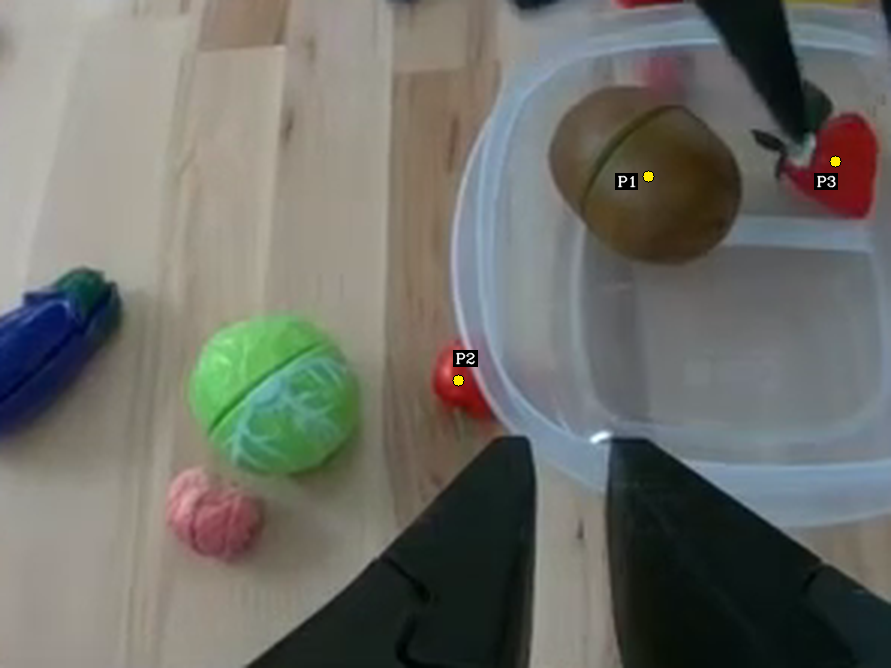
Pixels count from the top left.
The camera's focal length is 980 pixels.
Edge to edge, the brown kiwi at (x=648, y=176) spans seven centimetres.
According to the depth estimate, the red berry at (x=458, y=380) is thirty-one centimetres from the camera.
